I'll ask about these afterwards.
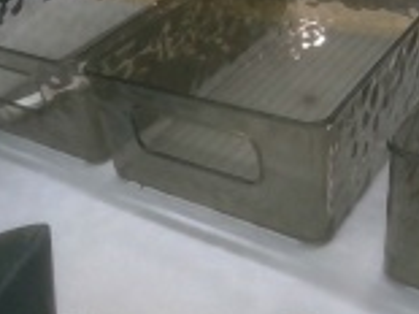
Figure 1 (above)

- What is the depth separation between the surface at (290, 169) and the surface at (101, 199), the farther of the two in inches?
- 3.1 inches.
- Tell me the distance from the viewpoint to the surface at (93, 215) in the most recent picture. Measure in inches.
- 13.9 inches.
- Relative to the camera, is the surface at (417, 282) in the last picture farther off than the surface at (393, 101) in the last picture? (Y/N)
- N.
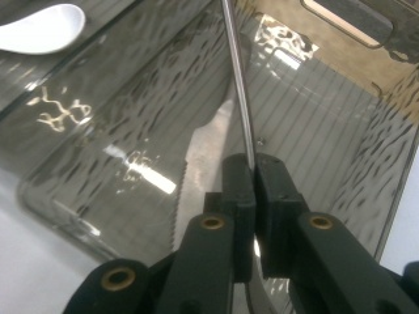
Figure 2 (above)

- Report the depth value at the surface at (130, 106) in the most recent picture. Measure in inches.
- 6.4 inches.
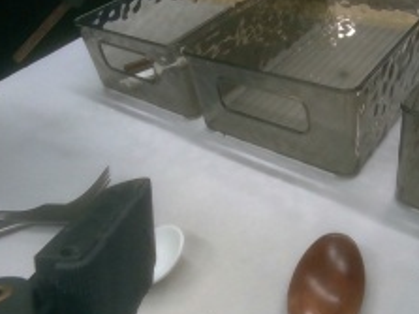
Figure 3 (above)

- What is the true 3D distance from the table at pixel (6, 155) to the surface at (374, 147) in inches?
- 13.5 inches.
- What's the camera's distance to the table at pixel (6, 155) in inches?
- 16.5 inches.
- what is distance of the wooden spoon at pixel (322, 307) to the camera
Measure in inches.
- 8.2 inches.
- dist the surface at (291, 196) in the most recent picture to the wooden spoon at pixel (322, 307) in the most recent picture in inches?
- 3.9 inches.
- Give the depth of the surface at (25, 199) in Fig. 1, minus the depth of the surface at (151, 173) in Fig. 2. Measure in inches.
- 6.6 inches.
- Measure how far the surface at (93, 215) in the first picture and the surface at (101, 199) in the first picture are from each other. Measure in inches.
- 0.6 inches.
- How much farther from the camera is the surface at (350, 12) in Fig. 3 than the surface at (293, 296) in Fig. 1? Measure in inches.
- 7.8 inches.
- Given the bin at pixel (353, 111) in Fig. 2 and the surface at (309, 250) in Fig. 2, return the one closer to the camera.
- The surface at (309, 250) in Fig. 2.
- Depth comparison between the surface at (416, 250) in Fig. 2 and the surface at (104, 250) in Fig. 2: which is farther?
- The surface at (416, 250) in Fig. 2.
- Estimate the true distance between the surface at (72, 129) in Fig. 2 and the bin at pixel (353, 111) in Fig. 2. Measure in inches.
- 9.1 inches.
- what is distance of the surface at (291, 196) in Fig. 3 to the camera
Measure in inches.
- 11.5 inches.
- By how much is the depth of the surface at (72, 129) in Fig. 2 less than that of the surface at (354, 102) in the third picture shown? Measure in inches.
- 2.5 inches.
